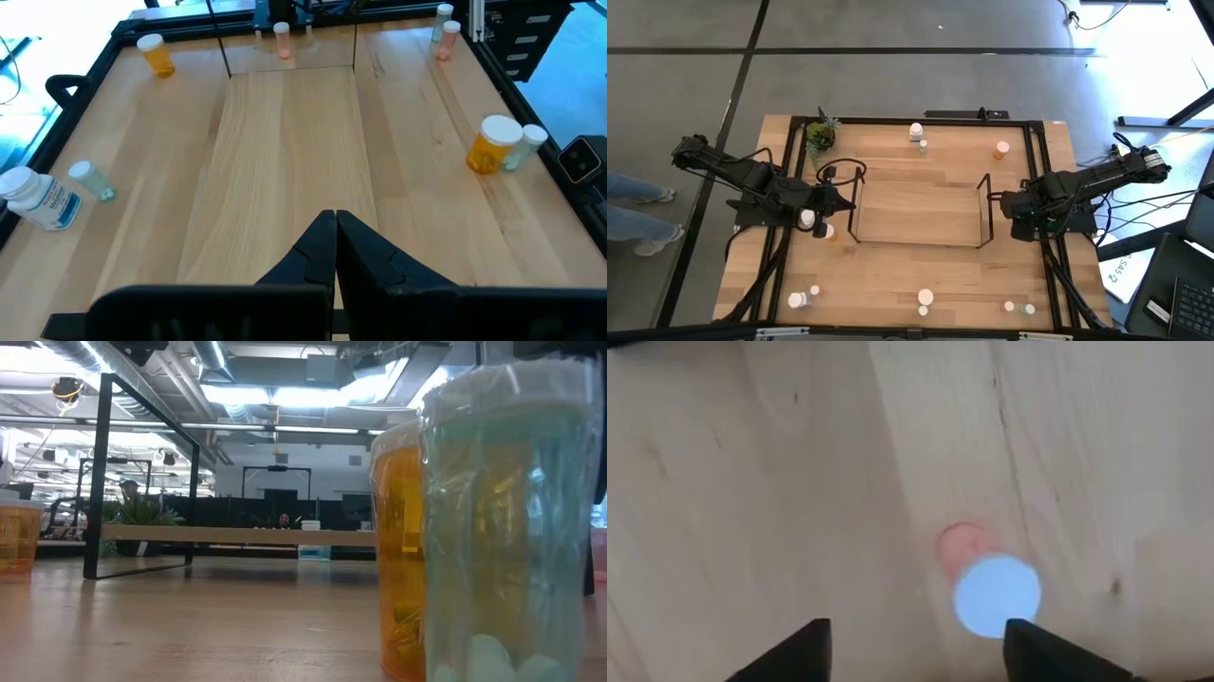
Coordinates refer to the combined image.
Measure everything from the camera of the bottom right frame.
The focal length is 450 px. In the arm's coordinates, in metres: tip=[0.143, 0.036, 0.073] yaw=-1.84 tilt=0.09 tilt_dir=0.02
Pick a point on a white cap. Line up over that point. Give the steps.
White cap: pixel (997, 594)
Spot straight below the gripper: (911, 549)
Offset right in the picture ≈ 0.024 m
Offset up in the picture ≈ 0.002 m
Picture right, in the arm's axes = (cos(yaw), sin(yaw)) = (cos(-1.84), sin(-1.84)) = (-0.266, -0.964)
Picture up, in the arm's axes = (-sin(yaw), cos(yaw)) = (0.964, -0.266)
Move = offset right × picture right + offset up × picture up = 0.024 × (-0.266, -0.964) + 0.002 × (0.964, -0.266) = (-0.004, -0.024) m
Goal = tip + move = (0.143, 0.036) + (-0.004, -0.024) = (0.139, 0.012) m
Distance to move = √((-0.004)² + (-0.024)²) = 0.024 m
Lined up before the move (within 0.02 m)? 0.024 ≥ 0.02, so no
